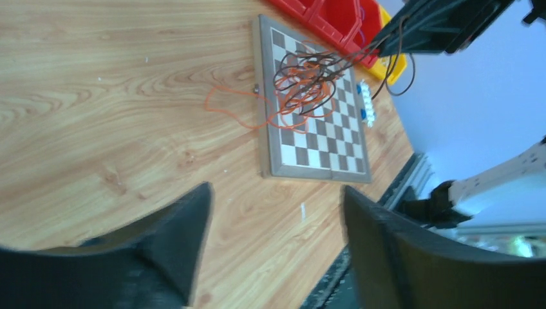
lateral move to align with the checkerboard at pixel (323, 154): Right: 83 millimeters.
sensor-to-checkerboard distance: 507 millimeters.
